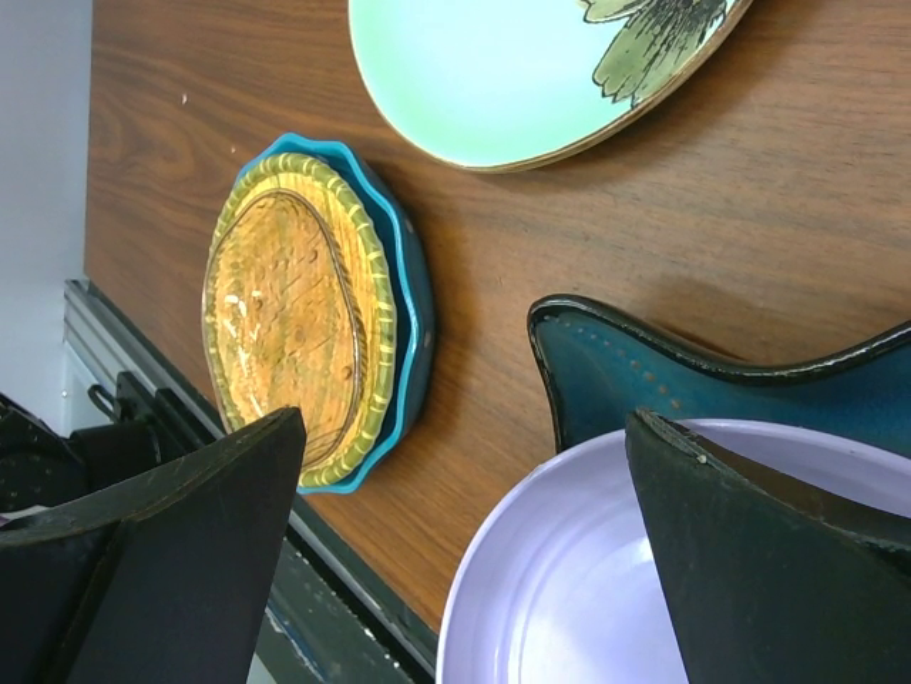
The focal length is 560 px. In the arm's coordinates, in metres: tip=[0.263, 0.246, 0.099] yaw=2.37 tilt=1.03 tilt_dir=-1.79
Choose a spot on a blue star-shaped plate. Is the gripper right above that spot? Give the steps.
Blue star-shaped plate: pixel (627, 364)
Spot straight below the gripper: (558, 399)
Gap right in the picture ≈ 0.024 m
Gap up in the picture ≈ 0.012 m
Picture right, in the arm's axes = (cos(yaw), sin(yaw)) = (cos(2.37), sin(2.37)) = (-0.717, 0.697)
Picture up, in the arm's axes = (-sin(yaw), cos(yaw)) = (-0.697, -0.717)
Move = gap right × picture right + gap up × picture up = 0.024 × (-0.717, 0.697) + 0.012 × (-0.697, -0.717) = (-0.026, 0.008) m
Target = tip + move = (0.263, 0.246) + (-0.026, 0.008) = (0.237, 0.254) m
Length of the move = √((-0.026)² + 0.008²) = 0.027 m
Lined up (within 0.02 m)? 0.027 ≥ 0.02, so no
